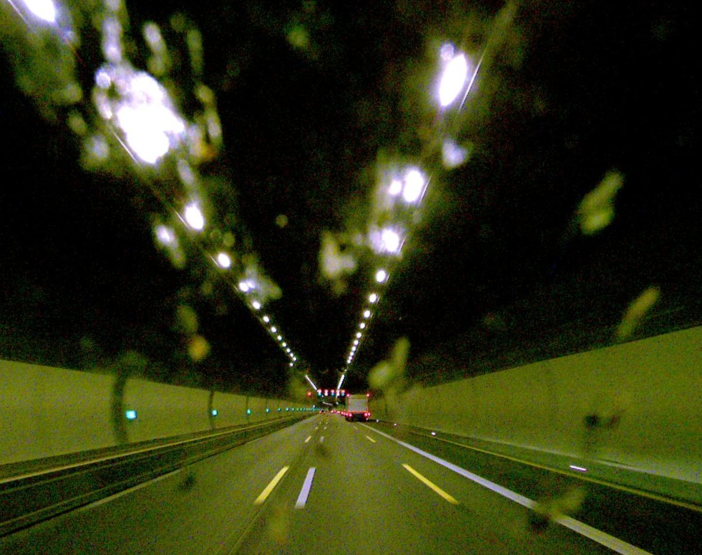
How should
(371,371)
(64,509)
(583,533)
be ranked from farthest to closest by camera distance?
1. (371,371)
2. (64,509)
3. (583,533)

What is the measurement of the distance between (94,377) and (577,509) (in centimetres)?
1957

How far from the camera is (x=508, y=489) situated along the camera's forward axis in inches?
407

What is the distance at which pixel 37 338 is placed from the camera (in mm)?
17569

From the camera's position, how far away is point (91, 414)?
22018 mm

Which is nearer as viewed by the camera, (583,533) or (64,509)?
(583,533)

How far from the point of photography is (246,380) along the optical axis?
190 ft

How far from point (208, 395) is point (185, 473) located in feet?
101

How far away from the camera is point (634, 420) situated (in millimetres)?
13734

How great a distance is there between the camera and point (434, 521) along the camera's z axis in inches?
290

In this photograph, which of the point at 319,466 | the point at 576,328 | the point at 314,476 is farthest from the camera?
the point at 576,328

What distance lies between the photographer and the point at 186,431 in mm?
35549

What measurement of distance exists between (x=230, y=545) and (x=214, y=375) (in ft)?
127

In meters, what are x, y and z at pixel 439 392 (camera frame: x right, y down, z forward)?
(5.82, 7.45, 37.99)

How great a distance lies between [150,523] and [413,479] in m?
6.28

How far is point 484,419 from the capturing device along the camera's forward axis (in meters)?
27.1

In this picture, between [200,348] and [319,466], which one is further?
[200,348]

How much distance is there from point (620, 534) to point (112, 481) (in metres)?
8.52

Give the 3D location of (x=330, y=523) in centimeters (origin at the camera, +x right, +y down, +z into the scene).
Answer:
(-27, 318, 720)

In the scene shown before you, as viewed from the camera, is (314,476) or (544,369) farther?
(544,369)

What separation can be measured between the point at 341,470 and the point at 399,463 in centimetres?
234

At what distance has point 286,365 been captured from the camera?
73049mm

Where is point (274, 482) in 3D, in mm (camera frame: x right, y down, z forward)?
(-1612, 4144, 11428)
